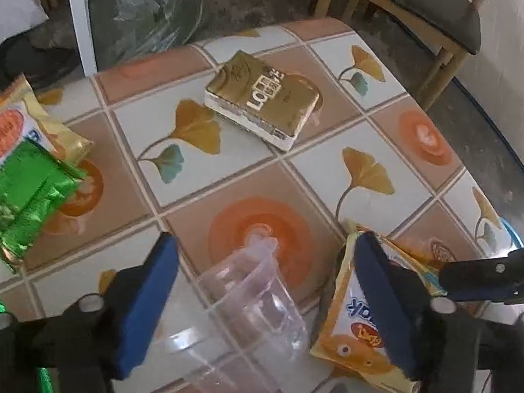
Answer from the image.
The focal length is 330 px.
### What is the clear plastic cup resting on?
The clear plastic cup is on the tiled table.

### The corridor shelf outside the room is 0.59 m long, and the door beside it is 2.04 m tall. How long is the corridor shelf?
The corridor shelf is 0.59 m long.

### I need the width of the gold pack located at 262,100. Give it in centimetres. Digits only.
7.5

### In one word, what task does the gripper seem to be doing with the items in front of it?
Grasping

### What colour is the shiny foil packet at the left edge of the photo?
The shiny foil packet is green.

